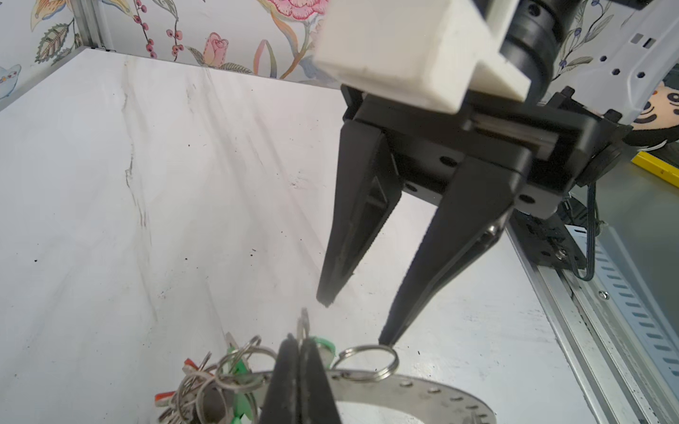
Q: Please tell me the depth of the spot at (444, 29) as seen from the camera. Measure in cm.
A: 6.4 centimeters
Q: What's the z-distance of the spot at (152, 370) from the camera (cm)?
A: 25.2 centimeters
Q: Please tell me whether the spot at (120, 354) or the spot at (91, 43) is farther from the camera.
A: the spot at (91, 43)
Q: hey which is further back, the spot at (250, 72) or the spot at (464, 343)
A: the spot at (250, 72)
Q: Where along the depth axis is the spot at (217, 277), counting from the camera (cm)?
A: 31.3 centimeters
